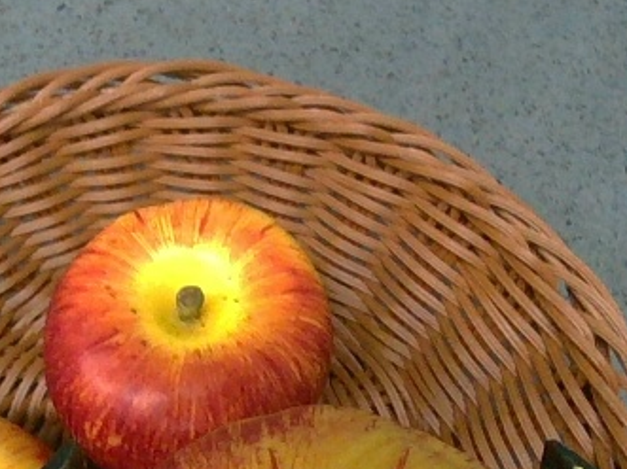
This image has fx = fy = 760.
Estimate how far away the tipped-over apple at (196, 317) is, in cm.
17.4
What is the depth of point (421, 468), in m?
0.082
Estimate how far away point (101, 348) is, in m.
0.162
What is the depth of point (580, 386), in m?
0.187
